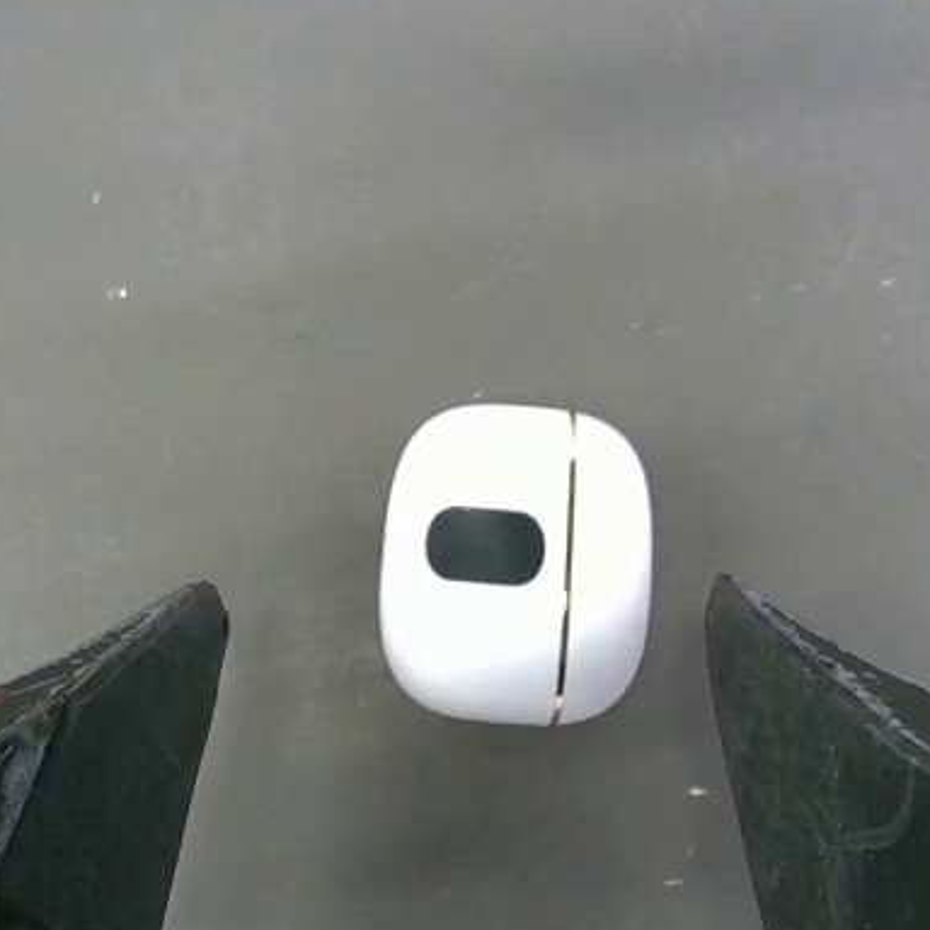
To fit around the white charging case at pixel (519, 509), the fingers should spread 4cm.
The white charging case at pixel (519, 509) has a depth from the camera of 15cm.
